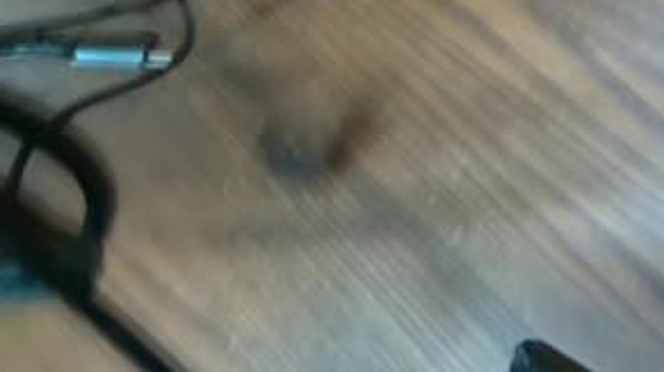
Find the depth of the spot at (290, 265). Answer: 269 millimetres
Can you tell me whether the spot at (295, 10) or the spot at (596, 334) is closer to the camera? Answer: the spot at (596, 334)
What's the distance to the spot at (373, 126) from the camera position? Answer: 248 millimetres
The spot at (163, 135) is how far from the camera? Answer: 305 millimetres
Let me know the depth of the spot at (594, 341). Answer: 213 millimetres
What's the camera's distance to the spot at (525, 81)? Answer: 220 millimetres
